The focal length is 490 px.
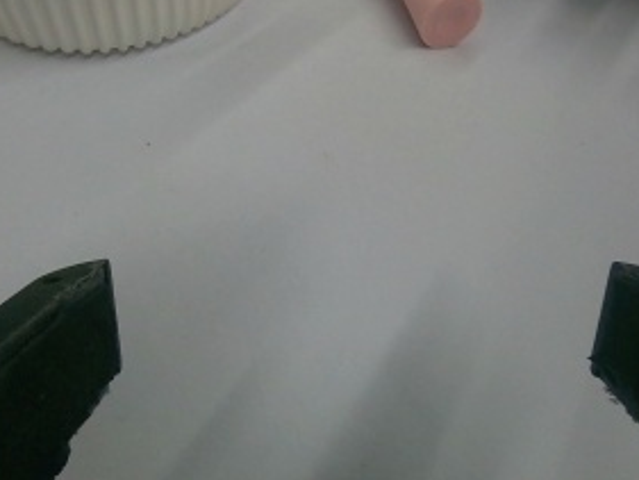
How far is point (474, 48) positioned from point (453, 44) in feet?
0.05

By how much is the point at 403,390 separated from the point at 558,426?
0.05 m

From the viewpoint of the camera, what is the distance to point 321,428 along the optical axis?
0.430 feet

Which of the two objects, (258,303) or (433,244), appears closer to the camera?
(258,303)

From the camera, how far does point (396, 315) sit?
155mm

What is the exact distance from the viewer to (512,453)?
0.14 m

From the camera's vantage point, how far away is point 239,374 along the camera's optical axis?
0.448 ft

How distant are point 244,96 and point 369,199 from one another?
7.1 cm

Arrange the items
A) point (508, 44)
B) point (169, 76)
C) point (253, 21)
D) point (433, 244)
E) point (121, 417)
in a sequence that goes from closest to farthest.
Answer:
1. point (121, 417)
2. point (433, 244)
3. point (169, 76)
4. point (253, 21)
5. point (508, 44)

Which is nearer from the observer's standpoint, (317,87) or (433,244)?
(433,244)

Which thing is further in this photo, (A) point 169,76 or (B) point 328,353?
(A) point 169,76

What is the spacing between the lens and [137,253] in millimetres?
154

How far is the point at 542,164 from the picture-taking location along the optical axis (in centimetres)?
20.8

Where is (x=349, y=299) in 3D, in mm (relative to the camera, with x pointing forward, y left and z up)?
(156, -9, -19)

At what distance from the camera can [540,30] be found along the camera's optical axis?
276mm

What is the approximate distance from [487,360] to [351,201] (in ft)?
0.23

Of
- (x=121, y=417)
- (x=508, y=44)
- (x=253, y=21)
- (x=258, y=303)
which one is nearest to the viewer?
(x=121, y=417)

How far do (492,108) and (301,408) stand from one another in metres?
0.16

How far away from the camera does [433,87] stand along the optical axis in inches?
9.00

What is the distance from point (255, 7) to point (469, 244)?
0.16m

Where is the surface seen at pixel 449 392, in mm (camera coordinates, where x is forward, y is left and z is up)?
(142, -37, -44)

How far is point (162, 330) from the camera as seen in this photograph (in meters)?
0.14

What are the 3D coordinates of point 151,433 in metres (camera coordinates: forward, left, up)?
(0.124, 0.043, -0.049)
